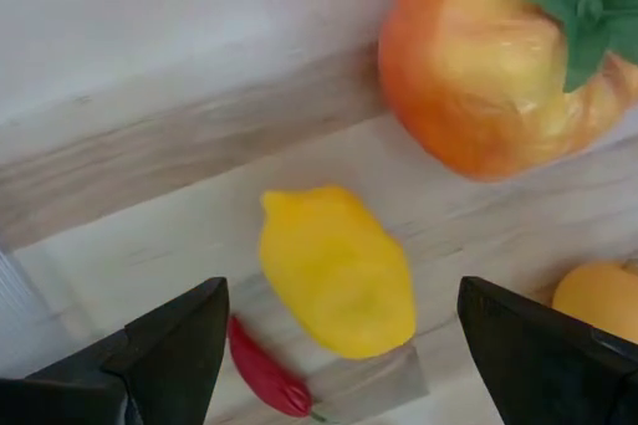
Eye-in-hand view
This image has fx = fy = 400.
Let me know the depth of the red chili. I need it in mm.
172 mm
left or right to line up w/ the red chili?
left
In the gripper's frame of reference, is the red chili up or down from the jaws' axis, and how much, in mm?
down 68 mm
